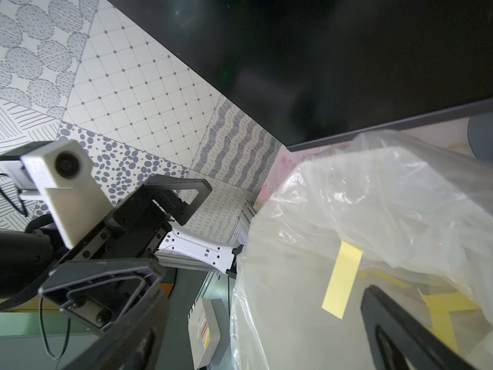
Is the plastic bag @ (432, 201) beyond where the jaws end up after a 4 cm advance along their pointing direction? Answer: yes
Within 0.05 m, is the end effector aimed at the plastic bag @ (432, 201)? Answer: no
